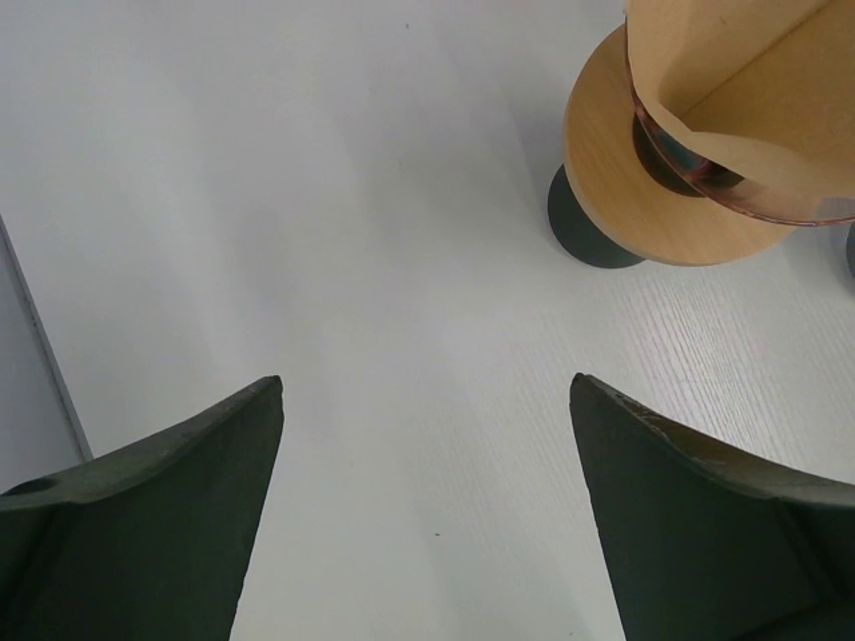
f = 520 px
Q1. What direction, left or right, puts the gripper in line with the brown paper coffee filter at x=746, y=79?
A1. right

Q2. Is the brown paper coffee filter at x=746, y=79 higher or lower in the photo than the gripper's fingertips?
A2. higher

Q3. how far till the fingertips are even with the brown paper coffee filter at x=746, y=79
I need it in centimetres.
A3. ~13.2 cm

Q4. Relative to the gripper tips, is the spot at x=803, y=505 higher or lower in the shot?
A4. lower

